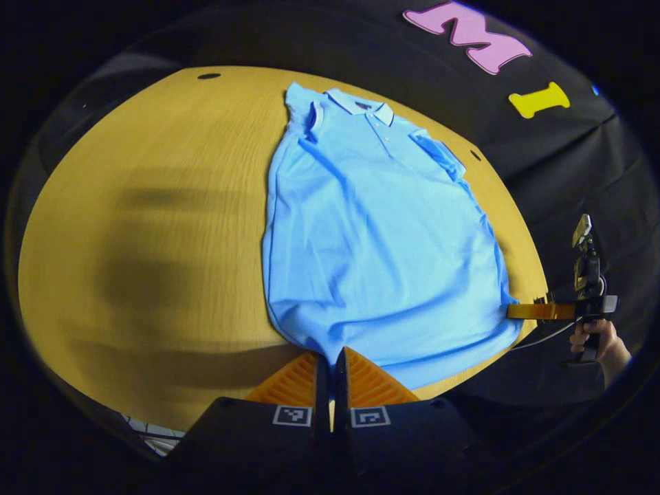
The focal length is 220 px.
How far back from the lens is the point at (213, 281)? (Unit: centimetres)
14.0
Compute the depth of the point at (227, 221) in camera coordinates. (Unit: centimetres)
16.4
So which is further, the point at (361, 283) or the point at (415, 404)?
point at (361, 283)
